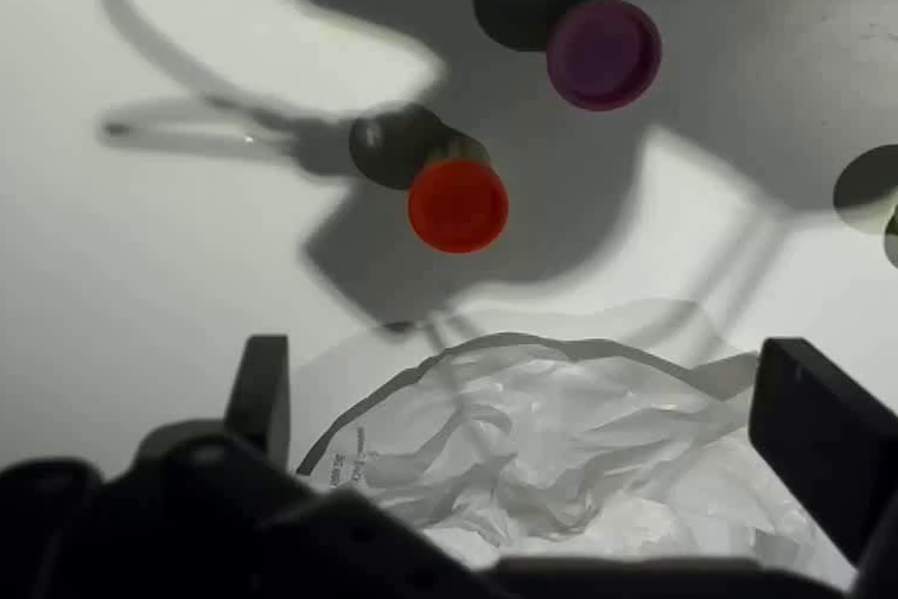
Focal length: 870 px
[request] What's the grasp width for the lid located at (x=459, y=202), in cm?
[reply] 5.1 centimeters
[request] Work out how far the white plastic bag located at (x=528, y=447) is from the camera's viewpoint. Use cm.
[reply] 55.5 centimeters
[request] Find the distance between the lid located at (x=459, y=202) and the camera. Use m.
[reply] 0.449 meters
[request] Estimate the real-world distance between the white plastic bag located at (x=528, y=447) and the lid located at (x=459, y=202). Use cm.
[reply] 19.3 centimeters
